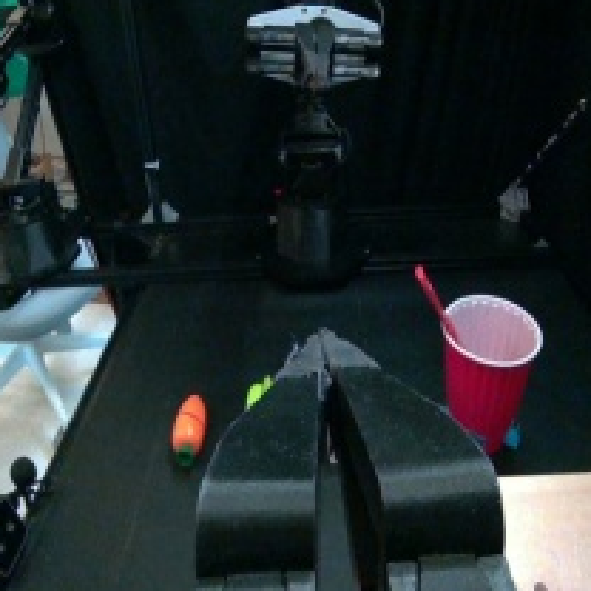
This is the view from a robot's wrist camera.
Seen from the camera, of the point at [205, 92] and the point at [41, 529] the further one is the point at [205, 92].
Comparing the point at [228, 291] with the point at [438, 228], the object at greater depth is the point at [438, 228].
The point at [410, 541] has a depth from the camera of 7.2 centimeters.
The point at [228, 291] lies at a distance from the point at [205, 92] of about 29.0 centimeters.
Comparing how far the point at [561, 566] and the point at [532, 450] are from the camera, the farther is the point at [532, 450].
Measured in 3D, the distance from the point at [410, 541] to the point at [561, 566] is 27.9 centimeters.
